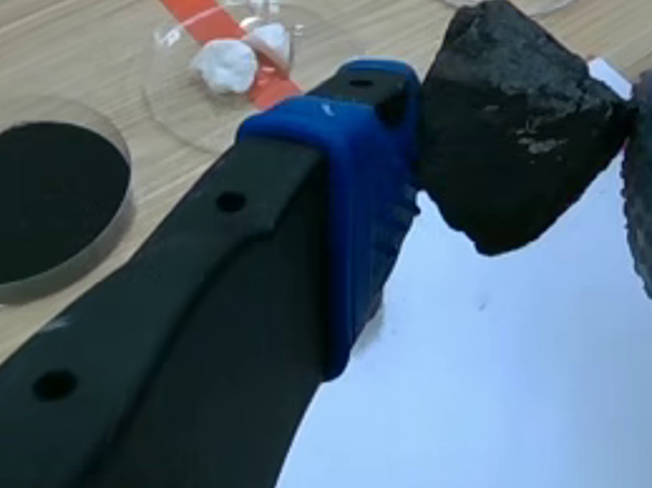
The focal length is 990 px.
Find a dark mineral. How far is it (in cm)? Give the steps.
Pixel: (519, 124)
Edges: (435, 199), (566, 49)
Size in the image = sqrt((566 - 435)**2 + (199 - 49)**2) = 199 px
True size ~ 2.9 cm
Distance from the camera = focal length * true size / size in the image = 990 * 2.9 / 199 = 14.4 cm
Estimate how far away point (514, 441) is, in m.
0.31
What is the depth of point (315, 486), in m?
0.30
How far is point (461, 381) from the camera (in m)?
0.32
